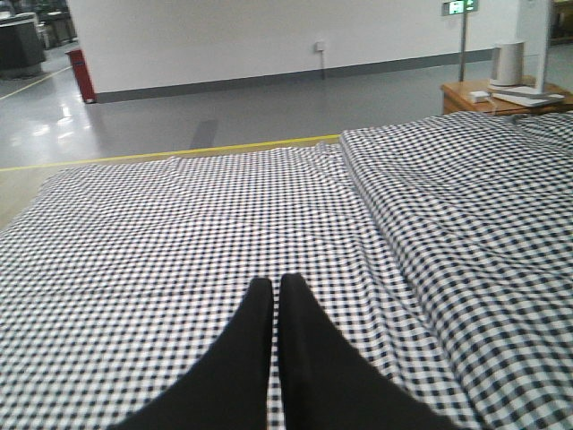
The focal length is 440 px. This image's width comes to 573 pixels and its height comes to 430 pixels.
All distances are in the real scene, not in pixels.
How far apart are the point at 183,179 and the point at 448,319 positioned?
942 millimetres

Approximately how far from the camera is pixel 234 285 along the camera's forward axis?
2.830ft

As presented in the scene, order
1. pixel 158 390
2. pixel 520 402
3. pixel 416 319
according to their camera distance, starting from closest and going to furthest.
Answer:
1. pixel 520 402
2. pixel 158 390
3. pixel 416 319

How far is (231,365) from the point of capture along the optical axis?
0.268ft

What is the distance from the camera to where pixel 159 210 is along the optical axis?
1207 millimetres

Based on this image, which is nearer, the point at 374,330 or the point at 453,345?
the point at 453,345

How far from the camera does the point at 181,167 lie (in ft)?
4.896

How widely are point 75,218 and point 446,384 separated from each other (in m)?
1.024

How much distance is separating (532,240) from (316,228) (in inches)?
17.11

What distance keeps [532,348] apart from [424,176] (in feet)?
1.890

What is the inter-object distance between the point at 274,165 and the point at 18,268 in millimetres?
744

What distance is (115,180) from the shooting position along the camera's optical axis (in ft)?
4.766

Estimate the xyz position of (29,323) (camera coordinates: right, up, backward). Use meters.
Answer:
(-0.465, -0.241, -0.836)

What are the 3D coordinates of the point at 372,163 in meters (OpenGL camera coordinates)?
(0.255, 0.086, -1.193)

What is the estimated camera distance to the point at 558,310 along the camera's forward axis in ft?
1.962

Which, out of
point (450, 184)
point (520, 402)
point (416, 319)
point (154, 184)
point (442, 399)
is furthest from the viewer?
point (154, 184)

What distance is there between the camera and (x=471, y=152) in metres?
1.120

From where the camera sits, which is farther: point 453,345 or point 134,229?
point 134,229

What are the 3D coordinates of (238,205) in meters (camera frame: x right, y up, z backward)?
(-0.103, -0.027, -1.174)

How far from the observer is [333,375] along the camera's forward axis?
78 mm

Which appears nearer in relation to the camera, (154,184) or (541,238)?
(541,238)

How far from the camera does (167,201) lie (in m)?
1.250

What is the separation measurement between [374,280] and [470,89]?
4.645 ft
